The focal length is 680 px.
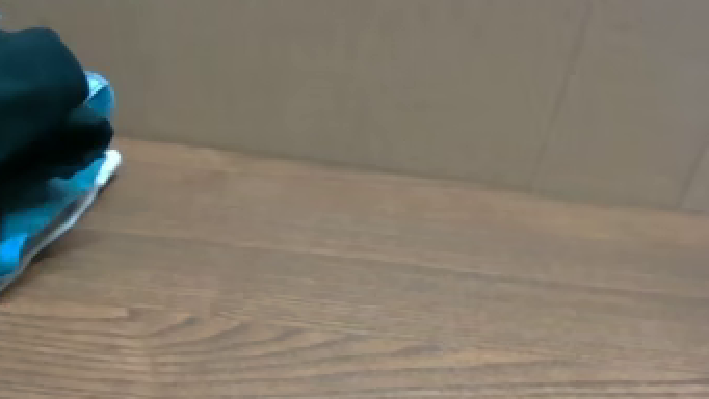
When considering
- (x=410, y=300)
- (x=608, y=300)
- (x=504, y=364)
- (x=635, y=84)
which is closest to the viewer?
(x=504, y=364)

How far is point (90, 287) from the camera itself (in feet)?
1.30

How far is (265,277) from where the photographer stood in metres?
0.44

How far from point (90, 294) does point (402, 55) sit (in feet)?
1.07

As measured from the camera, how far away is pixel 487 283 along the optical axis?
0.48 m

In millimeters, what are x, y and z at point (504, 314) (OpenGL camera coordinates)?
(98, -77, -448)

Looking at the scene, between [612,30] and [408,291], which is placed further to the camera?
[612,30]

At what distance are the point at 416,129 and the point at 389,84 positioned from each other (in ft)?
0.16

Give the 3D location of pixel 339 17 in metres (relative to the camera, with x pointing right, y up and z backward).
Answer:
(-0.013, 0.148, -0.566)

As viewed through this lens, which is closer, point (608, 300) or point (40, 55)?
point (40, 55)

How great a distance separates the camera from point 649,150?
632mm

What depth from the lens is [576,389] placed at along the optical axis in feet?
1.28

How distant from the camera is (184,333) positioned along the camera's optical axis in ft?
1.22

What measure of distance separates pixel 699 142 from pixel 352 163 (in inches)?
12.29

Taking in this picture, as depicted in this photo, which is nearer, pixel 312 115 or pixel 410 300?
pixel 410 300

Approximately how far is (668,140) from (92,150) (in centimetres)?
49.4

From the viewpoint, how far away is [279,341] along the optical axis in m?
0.38

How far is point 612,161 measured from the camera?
0.64m

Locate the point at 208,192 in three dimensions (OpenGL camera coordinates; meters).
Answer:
(-0.117, 0.005, -0.535)

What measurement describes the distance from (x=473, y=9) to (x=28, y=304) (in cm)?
40.4

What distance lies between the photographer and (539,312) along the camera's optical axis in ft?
1.50

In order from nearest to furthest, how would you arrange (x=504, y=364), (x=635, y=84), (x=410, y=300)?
(x=504, y=364), (x=410, y=300), (x=635, y=84)

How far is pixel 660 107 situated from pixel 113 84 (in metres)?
0.48
